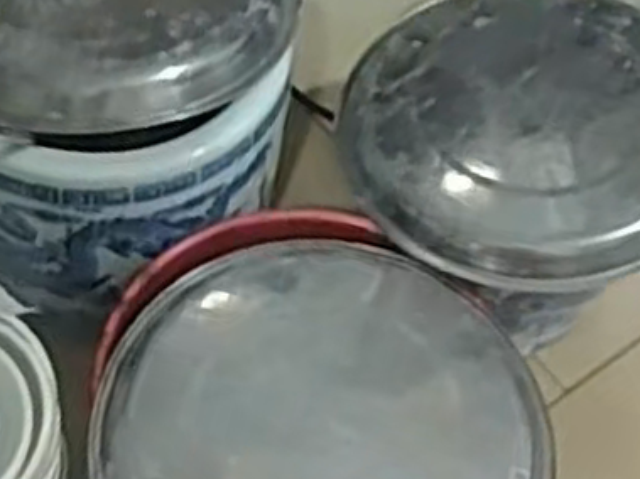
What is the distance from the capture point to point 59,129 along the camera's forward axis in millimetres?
555

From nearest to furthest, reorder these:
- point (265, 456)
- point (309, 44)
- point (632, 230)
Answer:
point (265, 456), point (632, 230), point (309, 44)

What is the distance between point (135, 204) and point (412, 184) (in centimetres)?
14.4

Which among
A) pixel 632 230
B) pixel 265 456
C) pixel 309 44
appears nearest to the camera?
pixel 265 456

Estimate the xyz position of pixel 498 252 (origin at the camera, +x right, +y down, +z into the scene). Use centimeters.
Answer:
(9.0, 0.6, 61.6)

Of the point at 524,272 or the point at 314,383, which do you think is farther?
the point at 524,272

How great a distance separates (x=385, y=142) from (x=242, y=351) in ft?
0.480

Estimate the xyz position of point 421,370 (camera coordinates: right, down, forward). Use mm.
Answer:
(47, 60, 565)

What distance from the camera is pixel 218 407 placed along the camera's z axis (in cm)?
53.9

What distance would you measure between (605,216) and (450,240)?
0.256 ft

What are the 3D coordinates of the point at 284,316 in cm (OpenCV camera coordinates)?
(-1.7, 3.5, 56.3)

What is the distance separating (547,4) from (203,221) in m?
0.231

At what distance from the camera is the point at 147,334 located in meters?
0.559

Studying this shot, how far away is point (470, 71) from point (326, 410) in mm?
206

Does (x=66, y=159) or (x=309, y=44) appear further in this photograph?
(x=309, y=44)

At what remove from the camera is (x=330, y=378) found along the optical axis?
1.824 ft

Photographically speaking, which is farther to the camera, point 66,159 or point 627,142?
point 627,142

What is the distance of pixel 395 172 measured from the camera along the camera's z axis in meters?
0.622

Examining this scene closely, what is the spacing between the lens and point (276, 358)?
1.817 feet

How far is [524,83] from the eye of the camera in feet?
2.099

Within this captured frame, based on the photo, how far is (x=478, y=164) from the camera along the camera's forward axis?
0.623 metres

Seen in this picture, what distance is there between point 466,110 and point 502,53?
1.65 inches

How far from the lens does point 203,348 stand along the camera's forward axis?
0.549 meters
